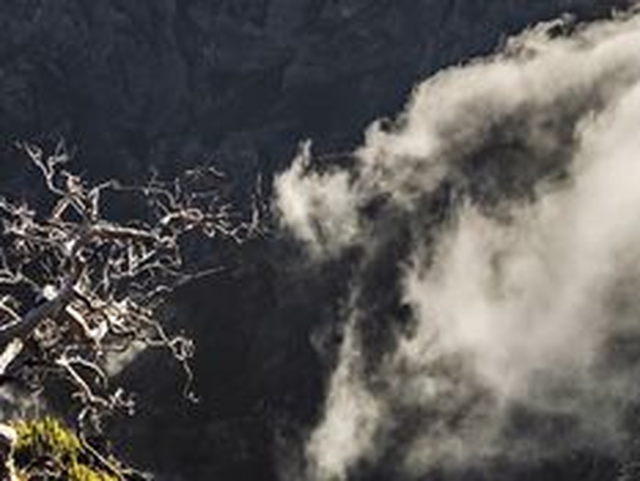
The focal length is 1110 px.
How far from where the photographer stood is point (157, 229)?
61.6 ft

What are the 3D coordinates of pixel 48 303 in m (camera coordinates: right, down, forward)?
(-3.93, 0.93, 16.24)

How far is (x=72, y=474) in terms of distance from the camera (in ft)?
65.0

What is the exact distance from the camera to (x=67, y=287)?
16.6 metres

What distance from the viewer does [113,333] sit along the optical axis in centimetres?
1918

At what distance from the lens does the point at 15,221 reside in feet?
60.5

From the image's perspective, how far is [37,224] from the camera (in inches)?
695

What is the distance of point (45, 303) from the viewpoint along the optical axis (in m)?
16.3

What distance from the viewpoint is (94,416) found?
1749cm
